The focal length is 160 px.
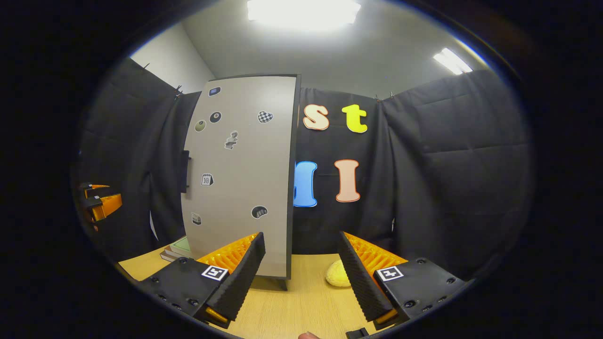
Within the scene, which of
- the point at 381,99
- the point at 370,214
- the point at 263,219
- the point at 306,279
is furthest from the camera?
the point at 381,99

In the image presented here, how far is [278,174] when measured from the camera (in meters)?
0.34

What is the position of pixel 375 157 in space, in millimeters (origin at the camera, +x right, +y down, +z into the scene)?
(508, -119, 956)

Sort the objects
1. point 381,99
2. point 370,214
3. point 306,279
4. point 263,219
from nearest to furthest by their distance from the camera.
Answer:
point 263,219 < point 306,279 < point 370,214 < point 381,99

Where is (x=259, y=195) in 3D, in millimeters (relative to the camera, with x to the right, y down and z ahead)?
(-100, 59, 337)

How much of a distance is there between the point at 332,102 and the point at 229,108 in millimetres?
908

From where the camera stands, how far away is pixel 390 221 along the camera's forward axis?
0.83 m

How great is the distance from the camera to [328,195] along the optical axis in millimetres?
943

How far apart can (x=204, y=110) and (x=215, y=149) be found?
0.16m

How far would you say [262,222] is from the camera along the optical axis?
0.34 m

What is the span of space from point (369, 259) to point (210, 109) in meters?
0.50

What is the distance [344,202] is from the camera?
0.94 m

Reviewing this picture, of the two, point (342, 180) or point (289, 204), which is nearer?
point (289, 204)

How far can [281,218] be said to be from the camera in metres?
0.34

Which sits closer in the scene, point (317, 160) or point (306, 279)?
point (306, 279)

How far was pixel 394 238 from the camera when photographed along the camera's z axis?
2.495ft

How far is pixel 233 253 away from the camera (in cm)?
10.2

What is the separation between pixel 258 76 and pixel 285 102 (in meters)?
0.15

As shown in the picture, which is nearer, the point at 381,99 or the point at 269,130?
the point at 269,130

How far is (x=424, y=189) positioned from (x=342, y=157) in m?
0.59

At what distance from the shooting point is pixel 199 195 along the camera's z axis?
1.096 ft

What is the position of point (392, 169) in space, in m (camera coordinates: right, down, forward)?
(0.606, -0.029, 0.886)

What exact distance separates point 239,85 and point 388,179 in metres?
1.00
